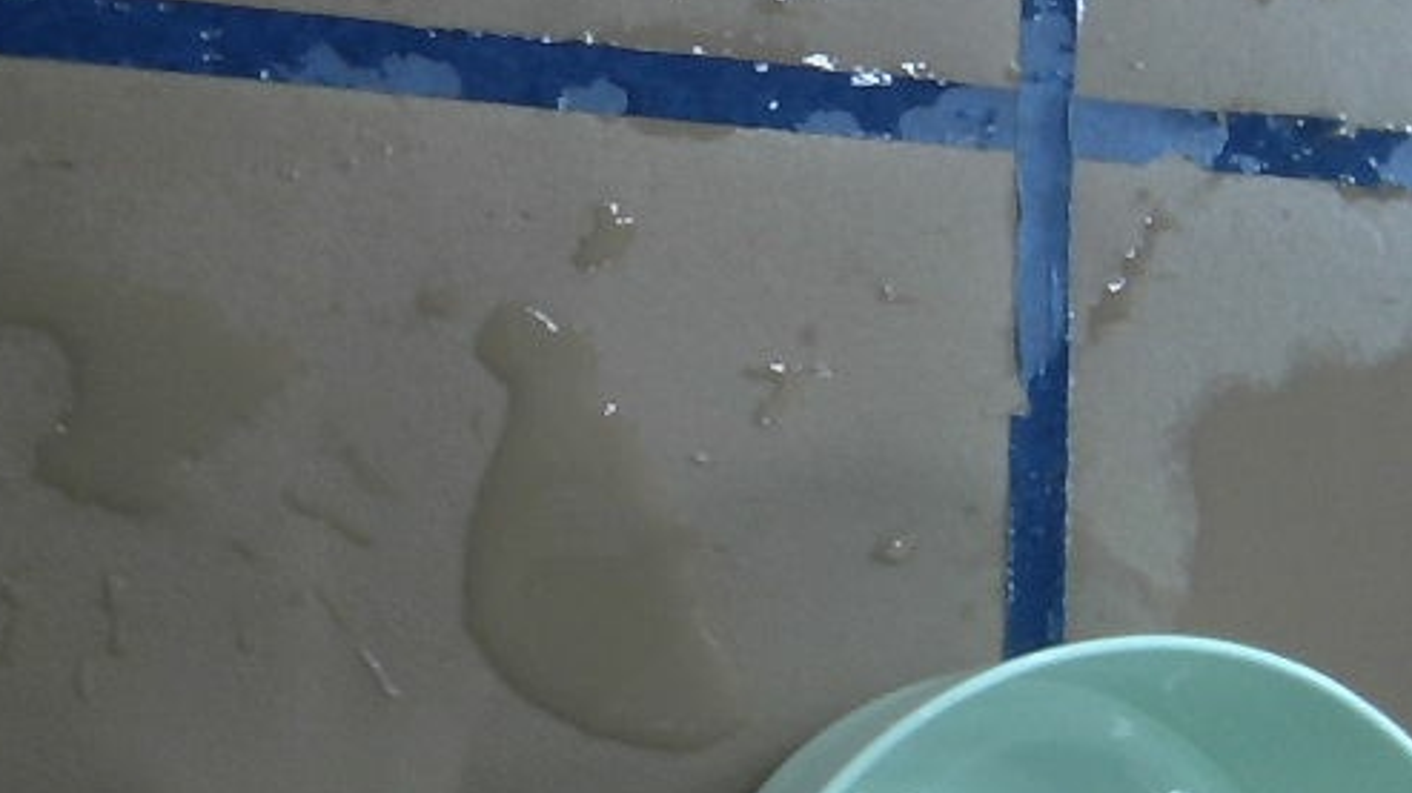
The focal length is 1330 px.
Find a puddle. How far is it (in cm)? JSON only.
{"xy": [582, 579], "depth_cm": 19.3}
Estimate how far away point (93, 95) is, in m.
0.179
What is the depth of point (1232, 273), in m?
0.218
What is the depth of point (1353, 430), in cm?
22.3
